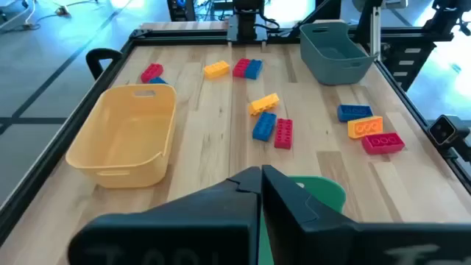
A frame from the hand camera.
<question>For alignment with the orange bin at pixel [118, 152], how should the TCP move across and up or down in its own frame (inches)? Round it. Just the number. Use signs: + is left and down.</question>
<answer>(9, 5)</answer>
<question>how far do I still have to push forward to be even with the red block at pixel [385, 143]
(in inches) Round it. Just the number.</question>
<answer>12</answer>
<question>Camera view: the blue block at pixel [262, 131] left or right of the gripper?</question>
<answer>right</answer>
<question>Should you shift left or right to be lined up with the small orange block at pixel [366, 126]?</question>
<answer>right</answer>
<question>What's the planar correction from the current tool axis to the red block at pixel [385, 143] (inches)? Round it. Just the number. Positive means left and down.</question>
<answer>(-10, 4)</answer>
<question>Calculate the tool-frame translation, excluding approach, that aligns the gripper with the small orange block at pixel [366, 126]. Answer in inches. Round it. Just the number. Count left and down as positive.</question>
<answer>(-9, 3)</answer>
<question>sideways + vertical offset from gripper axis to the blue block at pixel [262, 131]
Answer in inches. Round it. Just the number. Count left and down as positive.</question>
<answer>(-1, 4)</answer>
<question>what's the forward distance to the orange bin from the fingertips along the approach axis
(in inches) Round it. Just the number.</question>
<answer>12</answer>
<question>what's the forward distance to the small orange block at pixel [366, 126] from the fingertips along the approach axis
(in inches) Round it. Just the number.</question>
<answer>14</answer>
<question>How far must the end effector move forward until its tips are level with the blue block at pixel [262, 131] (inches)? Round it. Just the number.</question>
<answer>13</answer>
